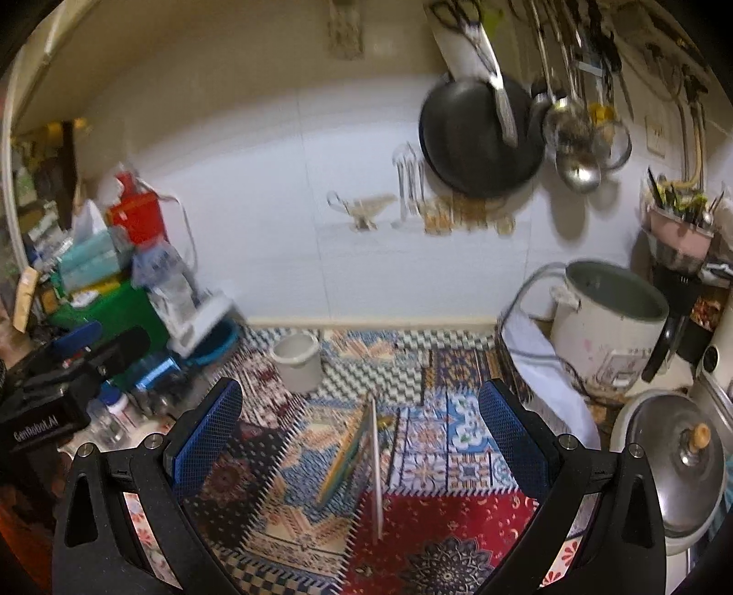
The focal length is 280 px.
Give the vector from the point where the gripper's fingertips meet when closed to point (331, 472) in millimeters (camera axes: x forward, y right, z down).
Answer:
(234, -42, 216)

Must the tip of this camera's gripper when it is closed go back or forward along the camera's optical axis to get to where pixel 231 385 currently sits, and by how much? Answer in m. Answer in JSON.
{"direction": "back", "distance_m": 0.031}

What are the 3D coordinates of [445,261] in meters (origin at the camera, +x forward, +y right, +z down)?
(0.551, 0.176, -0.084)

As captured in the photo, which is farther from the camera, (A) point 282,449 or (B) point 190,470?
(A) point 282,449

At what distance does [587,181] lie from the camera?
337 mm

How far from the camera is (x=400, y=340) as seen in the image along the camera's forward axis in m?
0.620

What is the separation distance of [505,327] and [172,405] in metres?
0.668

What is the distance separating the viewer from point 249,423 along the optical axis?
1.499 feet

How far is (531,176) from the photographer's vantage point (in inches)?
15.52

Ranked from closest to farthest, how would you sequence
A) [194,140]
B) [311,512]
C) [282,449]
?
[311,512] → [282,449] → [194,140]

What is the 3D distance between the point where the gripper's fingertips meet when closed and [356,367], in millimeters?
454

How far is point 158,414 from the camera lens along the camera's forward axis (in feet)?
1.397

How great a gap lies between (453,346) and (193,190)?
2.287 ft

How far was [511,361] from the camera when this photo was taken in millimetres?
466

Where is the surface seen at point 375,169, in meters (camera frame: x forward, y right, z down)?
(0.481, 0.031, -0.246)

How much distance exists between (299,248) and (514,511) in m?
0.613

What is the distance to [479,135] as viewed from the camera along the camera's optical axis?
35.4 cm

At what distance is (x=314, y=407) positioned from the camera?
1.594ft

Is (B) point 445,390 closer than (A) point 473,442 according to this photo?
No

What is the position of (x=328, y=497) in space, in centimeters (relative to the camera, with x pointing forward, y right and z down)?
(32.6, -4.2, 27.4)

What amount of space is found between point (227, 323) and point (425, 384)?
49.8 centimetres

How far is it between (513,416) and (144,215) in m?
0.777

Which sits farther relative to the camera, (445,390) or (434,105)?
(445,390)

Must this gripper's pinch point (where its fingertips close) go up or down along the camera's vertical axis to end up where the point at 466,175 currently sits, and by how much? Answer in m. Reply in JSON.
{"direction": "up", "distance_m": 0.244}

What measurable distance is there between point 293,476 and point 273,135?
0.604 metres

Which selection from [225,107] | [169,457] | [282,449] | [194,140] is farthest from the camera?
[194,140]

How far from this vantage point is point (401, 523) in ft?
0.928
